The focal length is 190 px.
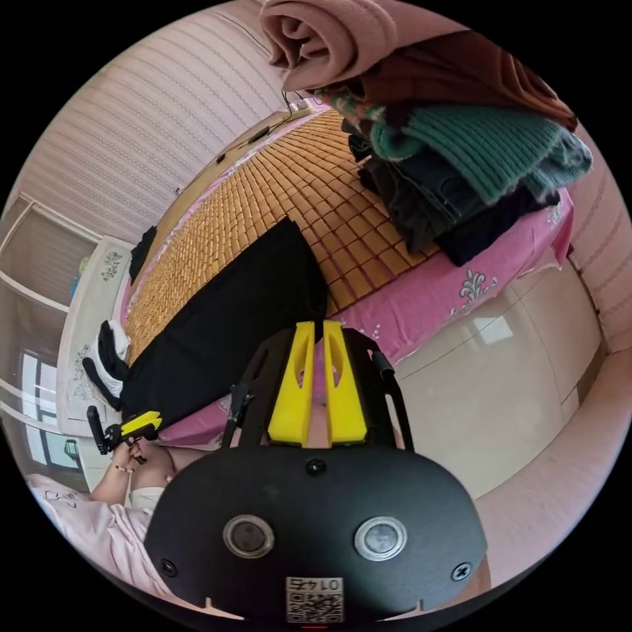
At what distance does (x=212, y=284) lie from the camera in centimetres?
41.5

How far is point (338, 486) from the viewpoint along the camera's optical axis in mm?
39

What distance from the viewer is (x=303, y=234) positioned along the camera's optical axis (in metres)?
0.34

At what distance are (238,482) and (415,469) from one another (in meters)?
0.05

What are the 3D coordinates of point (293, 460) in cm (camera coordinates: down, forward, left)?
(4.0, 4.6, 0.7)

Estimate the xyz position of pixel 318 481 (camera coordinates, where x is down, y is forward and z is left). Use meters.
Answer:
(0.043, 0.040, 0.000)

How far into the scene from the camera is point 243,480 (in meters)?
0.04

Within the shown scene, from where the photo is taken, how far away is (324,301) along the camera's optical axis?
279 millimetres

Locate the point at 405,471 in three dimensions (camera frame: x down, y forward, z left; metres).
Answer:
(0.043, 0.041, -0.026)

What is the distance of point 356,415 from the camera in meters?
0.07

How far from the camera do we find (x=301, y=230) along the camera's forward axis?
347 millimetres

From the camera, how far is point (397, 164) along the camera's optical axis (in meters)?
0.18

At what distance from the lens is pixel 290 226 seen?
35.0cm
